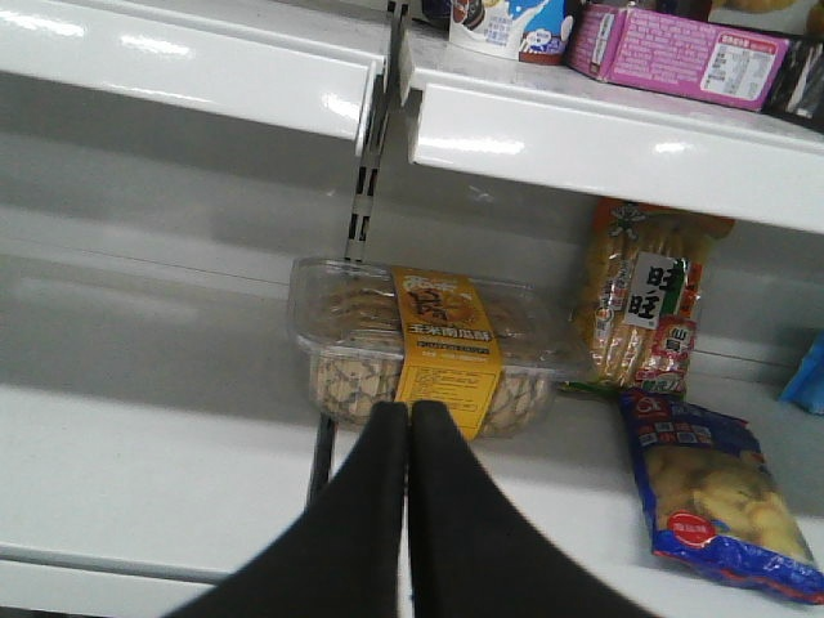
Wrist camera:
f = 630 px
Left or right: which way must the jaws travel to line up with the snack packet at (716, 514)?
Answer:
right
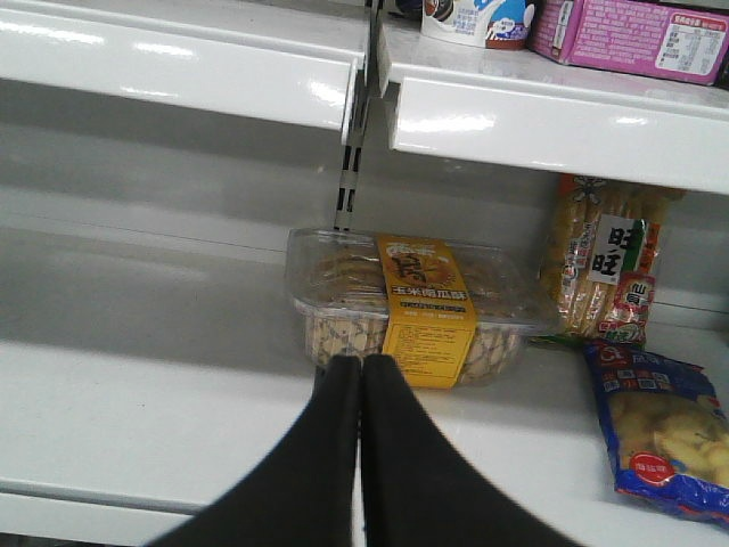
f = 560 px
Left or right: which way must the jaws travel to line up with the pink box at (644, 39)?
Answer:
right
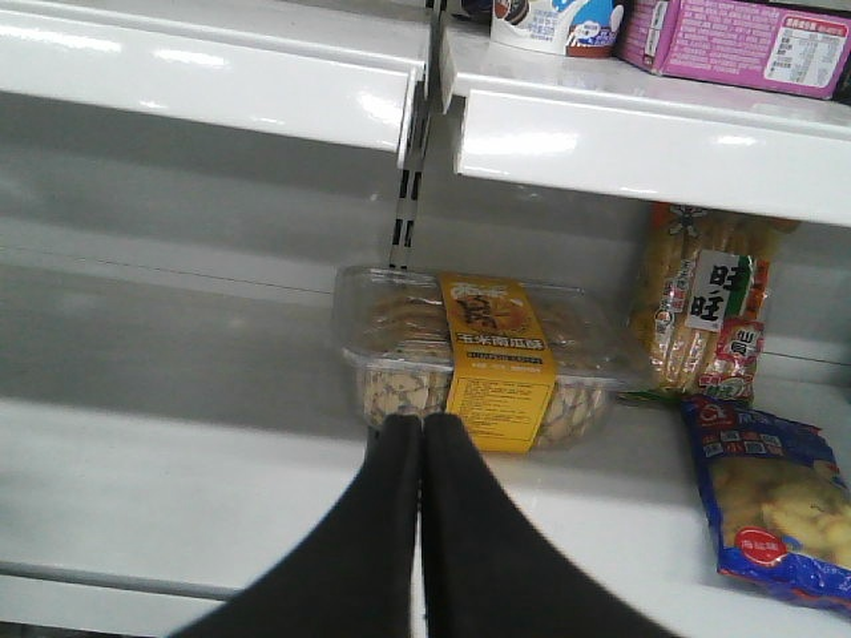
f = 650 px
Left or right: which way must the jaws travel to line up with the pink box at (769, 47)?
Answer:
right
